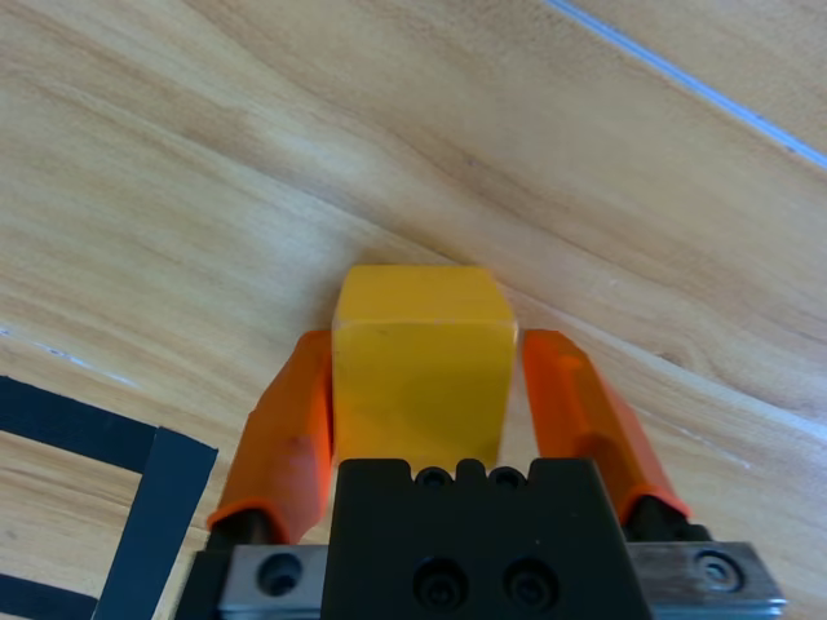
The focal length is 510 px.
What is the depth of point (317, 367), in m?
0.120
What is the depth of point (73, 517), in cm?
17.0
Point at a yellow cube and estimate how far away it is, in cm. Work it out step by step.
Position in the image: (423, 335)
Endpoints: (334, 368), (511, 368)
Apparent span = 511 - 334 = 177 px
Real span: about 3.9 cm
Distance = focal length * real span / apparent span = 510 * 3.9 / 177 = 11.2 cm
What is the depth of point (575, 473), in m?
0.081
